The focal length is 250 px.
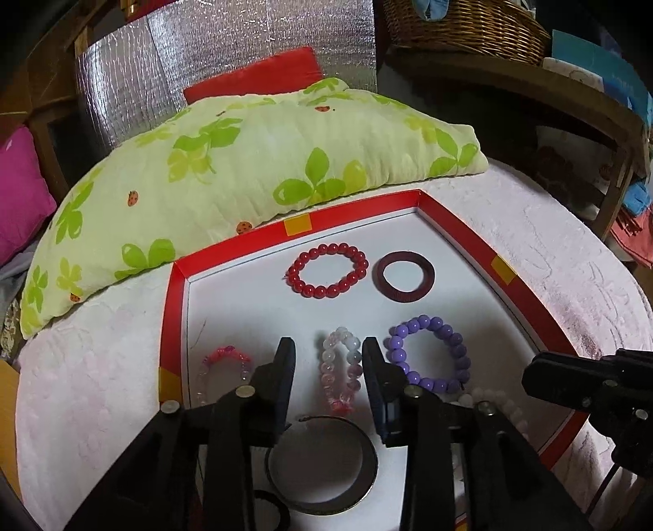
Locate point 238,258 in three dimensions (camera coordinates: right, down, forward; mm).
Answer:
(-84, -21, 230)

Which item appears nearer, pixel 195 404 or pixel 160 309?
pixel 195 404

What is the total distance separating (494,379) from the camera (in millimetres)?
133

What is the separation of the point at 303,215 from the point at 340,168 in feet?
0.301

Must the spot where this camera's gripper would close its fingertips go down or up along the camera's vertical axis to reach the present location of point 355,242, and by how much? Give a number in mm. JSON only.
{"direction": "up", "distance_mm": 70}

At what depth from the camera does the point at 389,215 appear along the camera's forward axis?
0.254 metres

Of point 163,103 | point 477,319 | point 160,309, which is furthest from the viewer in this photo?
point 163,103

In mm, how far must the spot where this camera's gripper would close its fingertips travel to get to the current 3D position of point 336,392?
34

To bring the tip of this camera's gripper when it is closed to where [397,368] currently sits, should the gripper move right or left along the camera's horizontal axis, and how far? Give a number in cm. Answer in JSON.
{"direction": "right", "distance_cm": 2.9}

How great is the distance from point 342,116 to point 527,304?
281mm

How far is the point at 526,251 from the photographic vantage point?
0.725ft

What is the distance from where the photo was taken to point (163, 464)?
0.134ft

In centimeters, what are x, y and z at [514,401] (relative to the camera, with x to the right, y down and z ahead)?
(12.8, 8.2, 11.8)

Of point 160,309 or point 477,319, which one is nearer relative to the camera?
point 477,319

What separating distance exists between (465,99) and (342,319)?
1035 mm

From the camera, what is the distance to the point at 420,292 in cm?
18.5

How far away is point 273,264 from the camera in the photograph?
0.222 metres

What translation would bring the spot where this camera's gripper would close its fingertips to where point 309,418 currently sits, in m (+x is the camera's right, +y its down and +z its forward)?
(-0.009, 0.047, 0.002)

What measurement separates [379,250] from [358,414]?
0.463ft

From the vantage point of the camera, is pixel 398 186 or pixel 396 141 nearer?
pixel 396 141

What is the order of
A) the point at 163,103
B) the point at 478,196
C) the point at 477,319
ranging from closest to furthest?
1. the point at 477,319
2. the point at 478,196
3. the point at 163,103

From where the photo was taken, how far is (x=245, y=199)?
10.04 inches

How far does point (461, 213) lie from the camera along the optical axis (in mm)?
272

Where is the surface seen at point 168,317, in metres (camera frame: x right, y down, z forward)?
(-0.125, 0.029, 0.169)

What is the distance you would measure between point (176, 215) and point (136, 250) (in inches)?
2.60

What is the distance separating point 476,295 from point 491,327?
0.032m

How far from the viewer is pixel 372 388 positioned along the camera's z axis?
3.55 inches
